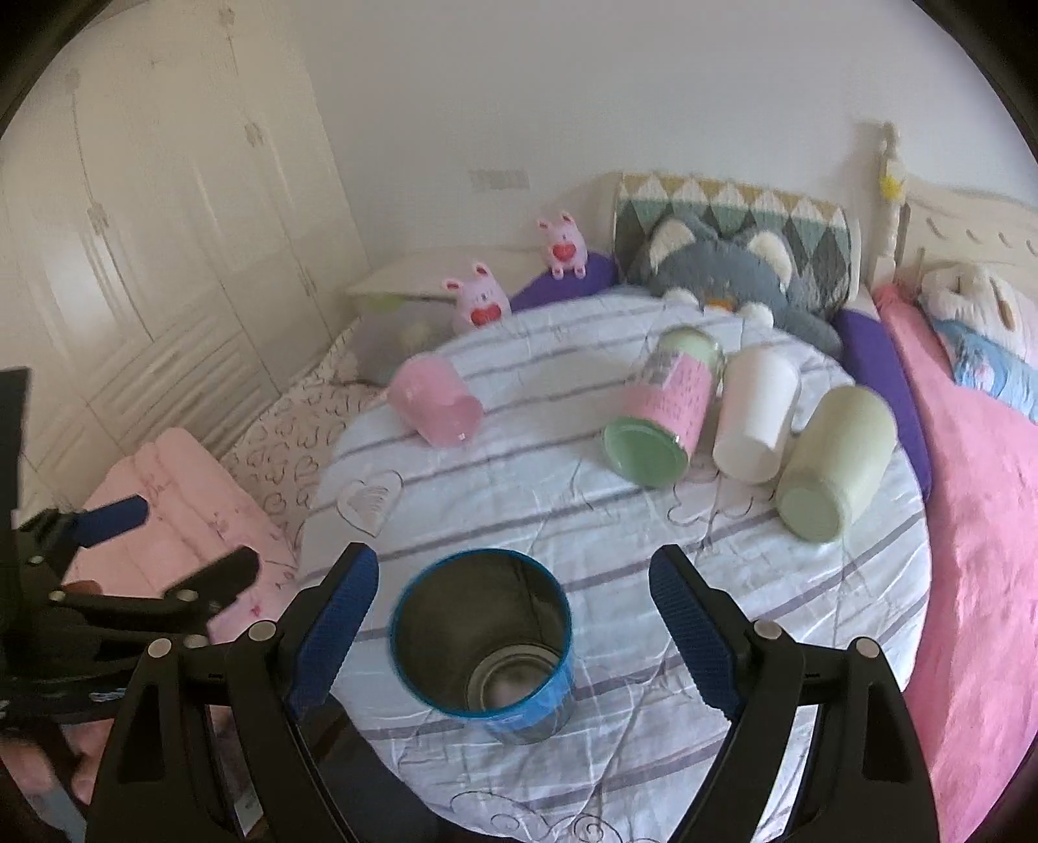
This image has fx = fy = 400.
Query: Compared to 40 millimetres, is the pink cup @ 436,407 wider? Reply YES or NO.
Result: YES.
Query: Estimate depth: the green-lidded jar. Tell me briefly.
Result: Looking through the camera, the green-lidded jar is about 244 millimetres away.
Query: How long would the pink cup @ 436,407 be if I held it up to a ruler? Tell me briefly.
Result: The object referred to as the pink cup @ 436,407 is roughly 89 millimetres long.
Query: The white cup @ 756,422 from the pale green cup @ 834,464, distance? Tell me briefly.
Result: The distance from the white cup @ 756,422 to the pale green cup @ 834,464 is 64 millimetres.
